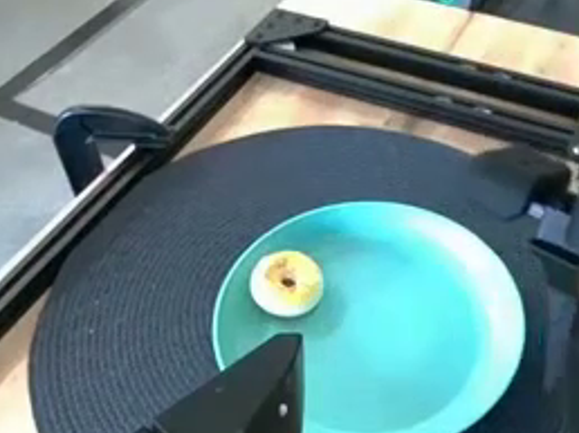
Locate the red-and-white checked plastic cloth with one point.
no red-and-white checked plastic cloth in view
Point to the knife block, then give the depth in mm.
not found
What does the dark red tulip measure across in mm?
not visible
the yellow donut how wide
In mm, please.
50 mm
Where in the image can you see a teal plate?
(423, 344)
